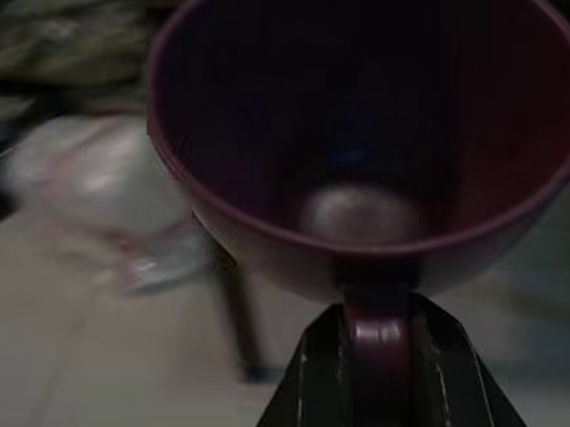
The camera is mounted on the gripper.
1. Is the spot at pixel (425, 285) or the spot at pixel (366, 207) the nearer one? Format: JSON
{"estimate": "spot at pixel (425, 285)"}
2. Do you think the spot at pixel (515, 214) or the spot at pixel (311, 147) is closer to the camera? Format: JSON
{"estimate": "spot at pixel (515, 214)"}
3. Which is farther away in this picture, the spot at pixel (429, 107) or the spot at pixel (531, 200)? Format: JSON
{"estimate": "spot at pixel (429, 107)"}
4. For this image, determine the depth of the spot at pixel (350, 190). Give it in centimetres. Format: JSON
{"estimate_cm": 16.3}
